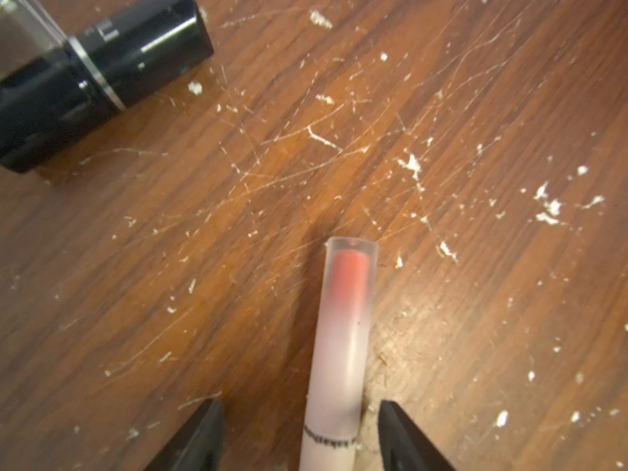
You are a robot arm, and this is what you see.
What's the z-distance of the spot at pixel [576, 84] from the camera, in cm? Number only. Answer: 14.4
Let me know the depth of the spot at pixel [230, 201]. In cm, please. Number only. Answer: 10.2
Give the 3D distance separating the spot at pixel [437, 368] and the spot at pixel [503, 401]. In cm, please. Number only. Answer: 3.5
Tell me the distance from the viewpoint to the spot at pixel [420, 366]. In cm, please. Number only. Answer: 11.0
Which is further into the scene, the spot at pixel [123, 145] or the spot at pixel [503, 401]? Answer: spot at pixel [503, 401]
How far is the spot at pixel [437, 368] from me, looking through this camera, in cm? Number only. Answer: 11.2
